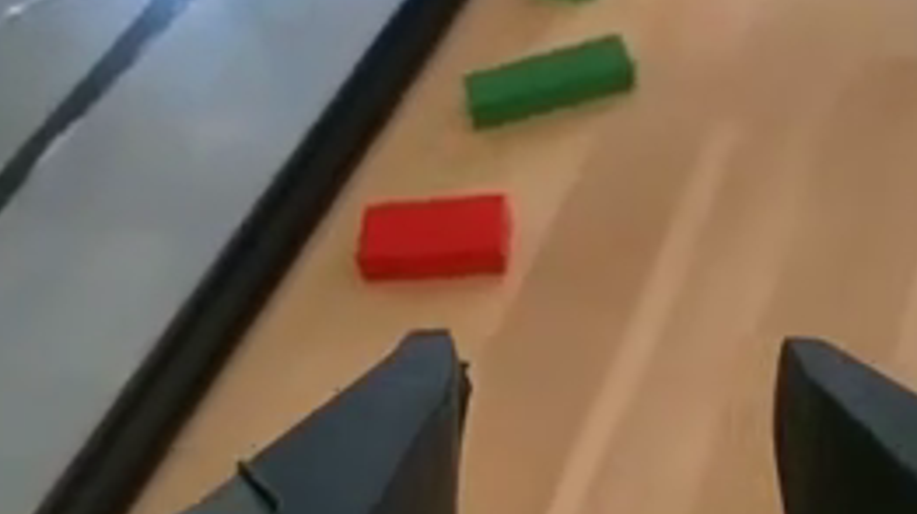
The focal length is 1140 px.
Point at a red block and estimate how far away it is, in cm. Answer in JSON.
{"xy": [425, 236], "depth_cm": 45.7}
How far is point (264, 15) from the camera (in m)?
2.144
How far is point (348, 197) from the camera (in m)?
0.501
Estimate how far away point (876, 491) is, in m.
0.080
